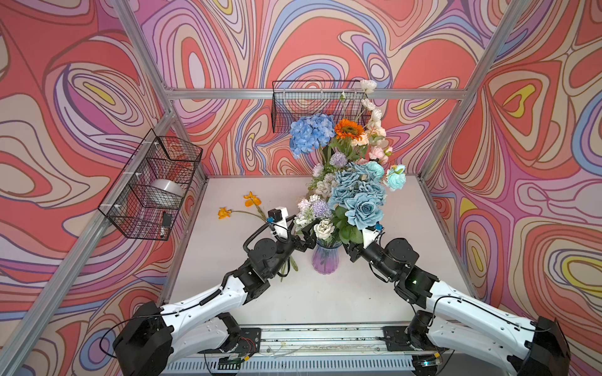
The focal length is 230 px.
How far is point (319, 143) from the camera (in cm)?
74.1
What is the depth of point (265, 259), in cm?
55.1
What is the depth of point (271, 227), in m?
0.616
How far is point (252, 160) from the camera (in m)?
1.204
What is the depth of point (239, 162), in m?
1.212
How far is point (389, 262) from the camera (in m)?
0.564
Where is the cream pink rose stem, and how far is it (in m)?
(377, 135), 0.850 m
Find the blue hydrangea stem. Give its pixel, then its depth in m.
(306, 135), 0.726 m
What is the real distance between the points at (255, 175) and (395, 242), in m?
0.886
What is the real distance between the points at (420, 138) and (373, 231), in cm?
76.3
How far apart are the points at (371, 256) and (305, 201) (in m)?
0.246
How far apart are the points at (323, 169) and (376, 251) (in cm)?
36.8
